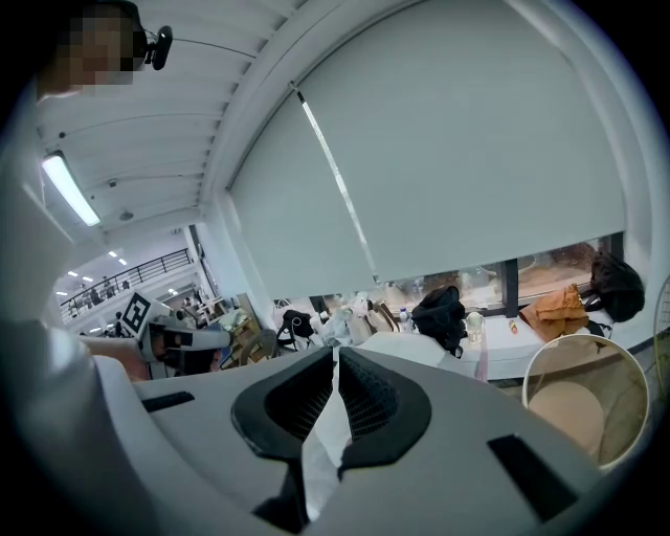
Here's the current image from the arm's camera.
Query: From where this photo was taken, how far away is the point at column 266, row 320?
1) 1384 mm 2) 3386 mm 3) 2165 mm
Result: 3
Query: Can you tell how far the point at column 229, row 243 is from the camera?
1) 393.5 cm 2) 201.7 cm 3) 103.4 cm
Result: 2
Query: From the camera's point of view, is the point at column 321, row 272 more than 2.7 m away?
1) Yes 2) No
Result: 2
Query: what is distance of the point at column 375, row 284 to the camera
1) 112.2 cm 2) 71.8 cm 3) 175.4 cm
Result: 1
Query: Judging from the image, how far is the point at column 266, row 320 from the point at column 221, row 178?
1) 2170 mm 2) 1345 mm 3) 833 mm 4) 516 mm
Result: 1
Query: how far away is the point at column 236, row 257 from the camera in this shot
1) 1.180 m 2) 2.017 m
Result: 2
